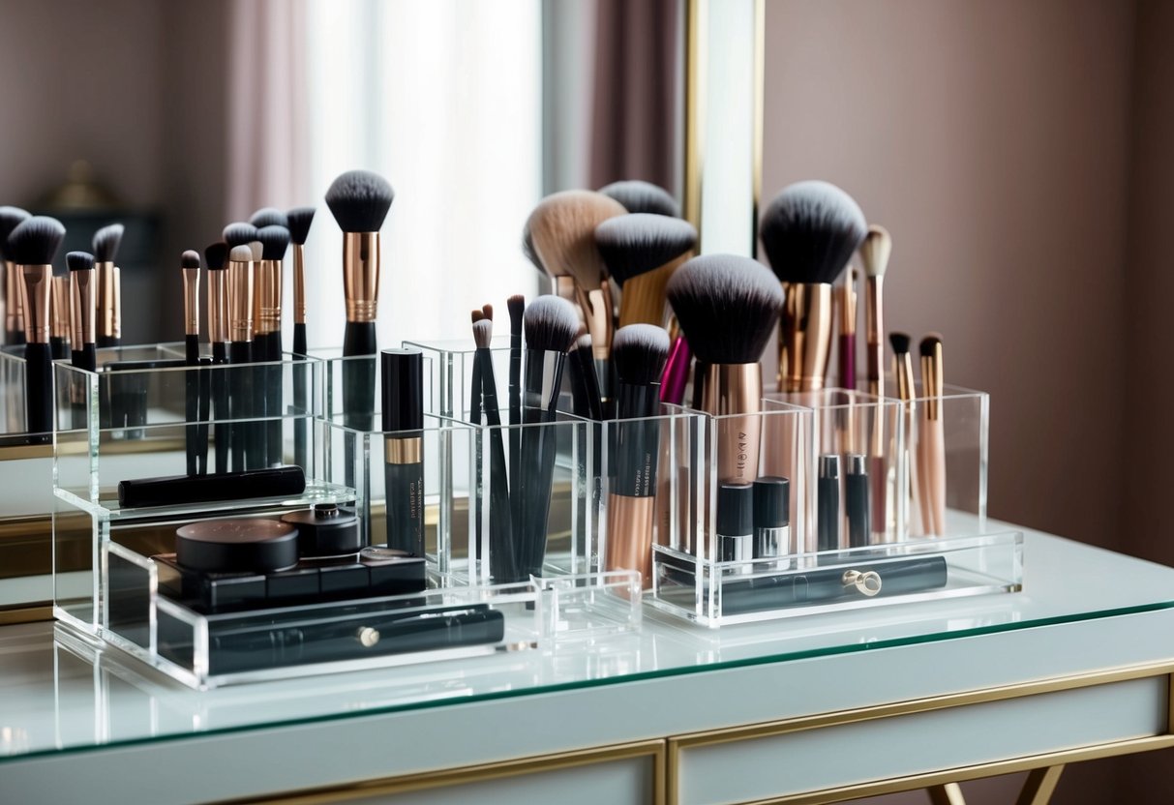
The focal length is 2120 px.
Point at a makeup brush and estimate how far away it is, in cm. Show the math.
Position in the image: (359, 287)
Edge pixels: (352, 485), (362, 170)
Apparent size = sqrt((362 - 352)**2 + (485 - 170)**2) = 315 px
Actual size ~ 18.2 cm
Depth = focal length * actual size / apparent size = 2120 * 18.2 / 315 = 122.5 cm
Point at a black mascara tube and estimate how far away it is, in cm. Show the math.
Position in the image: (404, 448)
Edge pixels: (402, 350), (408, 551)
Apparent size = sqrt((408 - 402)**2 + (551 - 350)**2) = 201 px
Actual size ~ 10.5 cm
Depth = focal length * actual size / apparent size = 2120 * 10.5 / 201 = 110.7 cm
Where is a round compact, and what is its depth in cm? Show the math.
Position in the image: (236, 546)
Edge pixels: (175, 546), (296, 545)
Apparent size = sqrt((296 - 175)**2 + (546 - 545)**2) = 121 px
Actual size ~ 6.0 cm
Depth = focal length * actual size / apparent size = 2120 * 6.0 / 121 = 105.1 cm
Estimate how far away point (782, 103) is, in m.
1.443
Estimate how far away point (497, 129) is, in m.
1.320
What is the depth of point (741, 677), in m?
1.056
